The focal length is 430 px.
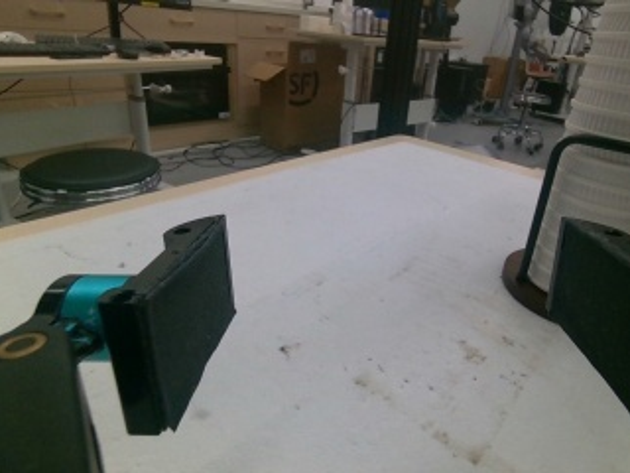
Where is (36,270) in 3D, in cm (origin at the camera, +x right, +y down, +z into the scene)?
(-20.1, 2.5, 32.8)

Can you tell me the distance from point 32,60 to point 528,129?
3358mm

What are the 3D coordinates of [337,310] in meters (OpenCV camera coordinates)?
(0.016, 0.051, 0.296)

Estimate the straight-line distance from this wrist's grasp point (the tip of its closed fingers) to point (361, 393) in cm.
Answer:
14.3

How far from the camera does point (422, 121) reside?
263.3 centimetres

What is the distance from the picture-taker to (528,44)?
3.50m

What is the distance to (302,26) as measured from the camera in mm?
2455

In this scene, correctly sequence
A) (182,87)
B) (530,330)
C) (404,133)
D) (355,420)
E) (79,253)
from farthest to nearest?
(182,87), (404,133), (79,253), (530,330), (355,420)

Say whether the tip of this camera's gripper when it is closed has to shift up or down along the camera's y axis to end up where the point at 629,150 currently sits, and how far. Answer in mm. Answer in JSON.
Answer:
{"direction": "up", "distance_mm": 58}

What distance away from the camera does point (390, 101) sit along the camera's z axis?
1.46 m

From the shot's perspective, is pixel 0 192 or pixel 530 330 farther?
pixel 0 192

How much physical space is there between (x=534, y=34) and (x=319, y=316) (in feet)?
14.04

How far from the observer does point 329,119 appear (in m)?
2.75

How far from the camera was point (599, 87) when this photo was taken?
24.7cm

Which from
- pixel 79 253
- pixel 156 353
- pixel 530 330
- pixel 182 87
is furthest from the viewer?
pixel 182 87

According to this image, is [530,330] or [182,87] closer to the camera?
[530,330]

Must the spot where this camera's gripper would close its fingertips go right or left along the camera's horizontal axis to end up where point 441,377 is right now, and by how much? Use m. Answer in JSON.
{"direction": "right", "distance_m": 0.054}

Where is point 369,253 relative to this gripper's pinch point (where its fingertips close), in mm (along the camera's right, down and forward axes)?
(28, 7, 257)

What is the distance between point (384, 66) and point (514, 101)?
3.01 metres

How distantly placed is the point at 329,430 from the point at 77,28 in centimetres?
248.9

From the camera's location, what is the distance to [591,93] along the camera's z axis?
25.2 cm

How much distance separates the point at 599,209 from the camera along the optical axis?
260mm

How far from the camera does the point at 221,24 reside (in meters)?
2.57

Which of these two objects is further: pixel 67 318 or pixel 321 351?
pixel 321 351

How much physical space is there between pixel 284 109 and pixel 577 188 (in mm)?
2445

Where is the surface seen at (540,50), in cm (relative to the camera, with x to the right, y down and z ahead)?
(186.4, -154.1, 336.3)

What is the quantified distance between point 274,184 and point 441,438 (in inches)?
14.04
